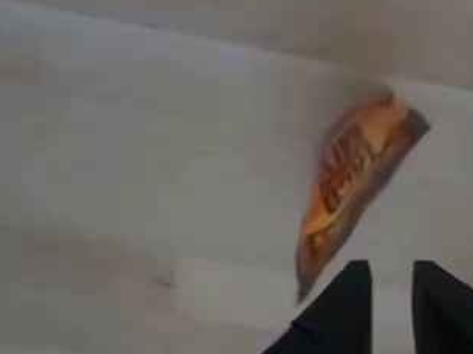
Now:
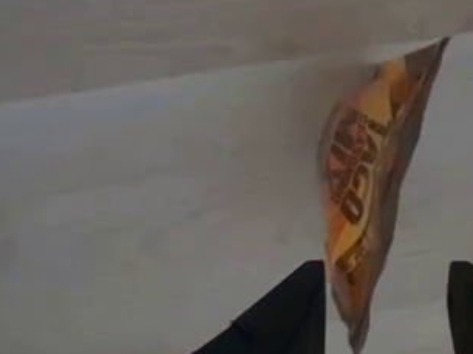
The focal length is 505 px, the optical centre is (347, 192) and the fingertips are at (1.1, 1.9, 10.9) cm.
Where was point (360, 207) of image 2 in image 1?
[337, 204]
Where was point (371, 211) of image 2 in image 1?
[343, 212]
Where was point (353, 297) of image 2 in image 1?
[310, 265]
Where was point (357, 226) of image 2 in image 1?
[330, 217]
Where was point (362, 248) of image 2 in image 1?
[328, 233]
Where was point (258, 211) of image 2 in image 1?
[259, 169]
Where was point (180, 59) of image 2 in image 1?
[239, 31]
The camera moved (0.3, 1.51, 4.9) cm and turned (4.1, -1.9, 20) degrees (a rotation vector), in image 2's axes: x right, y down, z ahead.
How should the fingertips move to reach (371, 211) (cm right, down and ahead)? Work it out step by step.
Match in image 1: (343, 212)
Lens distortion: small
With the camera's turn undone = (343, 212) rotated by (-4.1, 1.9, -20) degrees = (373, 245)
Parallax in y = 245 - 211 = 34 px
Pixels from centre = 245 - 192 = 53 px
Depth = (focal length * move down - pixels from centre * move ahead) / parallax = (505 * 1.51 - 53 * 4.9) / 34 = (762.55 - 259.7) / 34 = 502.85 / 34 = 14.8 cm
Right of the camera = (x - centre x) * depth / focal length = (371 - 347) * 14.8 / 505 = 0.7 cm
Down from the camera = (y - centre y) * depth / focal length = (211 - 192) * 14.8 / 505 = 0.6 cm
Offset = (right, down, depth) - fingertips = (0.7, 0.6, 14.8) - (1.1, 1.9, 10.9) = (-0.4, -1.3, 3.9) cm
Would the fingertips close on that exact spot? no
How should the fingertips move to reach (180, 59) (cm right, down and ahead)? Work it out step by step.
Match in image 1: (239, 31)
Lens distortion: small
With the camera's turn undone = (239, 31) rotated by (-4.1, 1.9, -20) degrees = (217, 113)
Parallax in y = 113 - 59 = 54 px
Pixels from centre = 113 - 192 = -79 px
Depth = (focal length * move down - pixels from centre * move ahead) / parallax = (505 * 1.51 - (-79) * 4.9) / 54 = (762.55 - (-387.1)) / 54 = 1149.65 / 54 = 21.3 cm
Right of the camera = (x - centre x) * depth / focal length = (180 - 347) * 21.3 / 505 = -7.0 cm
Down from the camera = (y - centre y) * depth / focal length = (59 - 192) * 21.3 / 505 = -5.6 cm
Offset = (right, down, depth) - fingertips = (-7.0, -5.6, 21.3) - (1.1, 1.9, 10.9) = (-8.1, -7.5, 10.4) cm
Would the fingertips close on that exact spot? no
